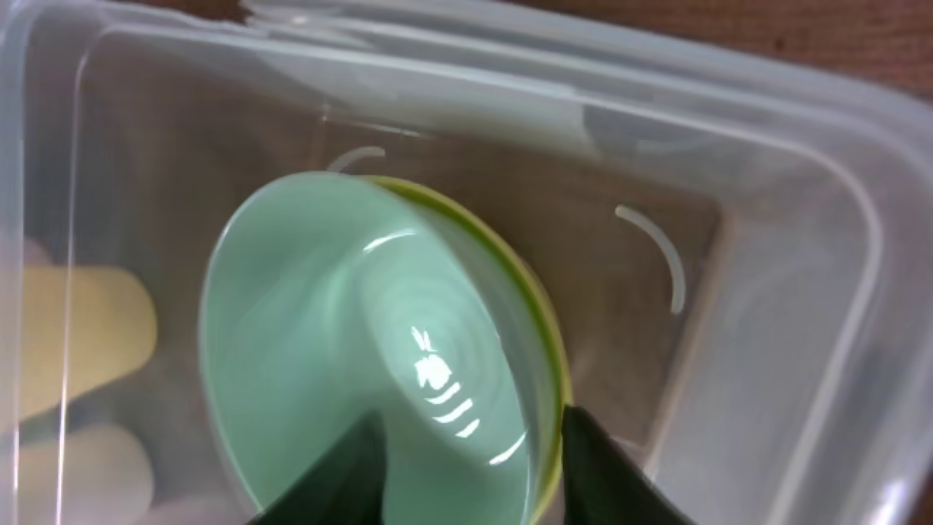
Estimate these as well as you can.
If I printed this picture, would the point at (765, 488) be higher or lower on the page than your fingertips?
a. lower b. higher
a. lower
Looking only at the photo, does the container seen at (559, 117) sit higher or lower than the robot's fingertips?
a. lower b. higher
b. higher
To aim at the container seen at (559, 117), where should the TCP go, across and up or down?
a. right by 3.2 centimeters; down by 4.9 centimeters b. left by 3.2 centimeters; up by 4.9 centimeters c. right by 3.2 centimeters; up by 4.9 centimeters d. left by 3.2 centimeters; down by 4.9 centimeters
c. right by 3.2 centimeters; up by 4.9 centimeters
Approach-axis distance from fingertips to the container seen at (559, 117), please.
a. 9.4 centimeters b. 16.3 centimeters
a. 9.4 centimeters
